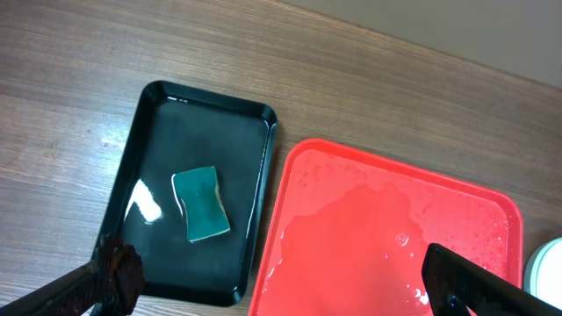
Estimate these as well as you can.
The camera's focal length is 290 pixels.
which is deeper point x=102, y=76 or point x=101, y=262
Answer in a sentence.
Of point x=102, y=76 and point x=101, y=262, the camera is farther from point x=102, y=76.
i need the depth for point x=145, y=243
Answer in a sentence.
The estimated depth of point x=145, y=243 from the camera is 37.4cm.
How far back from the lens is point x=236, y=85? Answer in a sentence.
The z-distance from the camera to point x=236, y=85 is 44.2cm.
Camera distance of point x=40, y=175? Answer in a sentence.
Along the camera's viewing axis, point x=40, y=175 is 37.2cm out.
